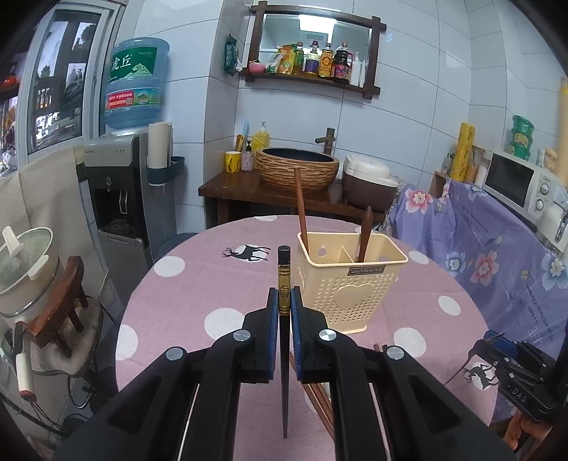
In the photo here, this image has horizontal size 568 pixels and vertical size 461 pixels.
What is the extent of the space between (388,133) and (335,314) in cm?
118.4

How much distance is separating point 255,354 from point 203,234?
509 mm

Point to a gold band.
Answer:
[283, 284]

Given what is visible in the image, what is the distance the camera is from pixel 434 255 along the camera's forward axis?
770 mm

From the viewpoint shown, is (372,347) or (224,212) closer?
(372,347)

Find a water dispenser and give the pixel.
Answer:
(121, 199)

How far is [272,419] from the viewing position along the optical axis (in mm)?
196

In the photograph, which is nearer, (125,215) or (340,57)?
(125,215)

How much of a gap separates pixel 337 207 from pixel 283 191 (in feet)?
0.767

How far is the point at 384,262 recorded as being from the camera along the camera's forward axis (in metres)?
0.246

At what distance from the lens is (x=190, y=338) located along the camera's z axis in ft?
0.931

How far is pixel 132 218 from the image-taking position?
0.713m

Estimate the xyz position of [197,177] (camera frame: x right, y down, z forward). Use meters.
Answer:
(-0.387, -0.272, 0.891)

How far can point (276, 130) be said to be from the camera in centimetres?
112.6

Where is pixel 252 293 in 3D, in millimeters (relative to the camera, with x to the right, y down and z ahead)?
(-58, 102, 388)

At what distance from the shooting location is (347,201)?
33.91 inches

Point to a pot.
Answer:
[25, 277]

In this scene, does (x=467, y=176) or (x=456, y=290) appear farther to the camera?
(x=467, y=176)

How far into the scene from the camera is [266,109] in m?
1.069

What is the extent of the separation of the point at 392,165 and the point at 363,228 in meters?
1.110

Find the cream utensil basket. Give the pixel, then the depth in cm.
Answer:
[350,284], 25.6 cm
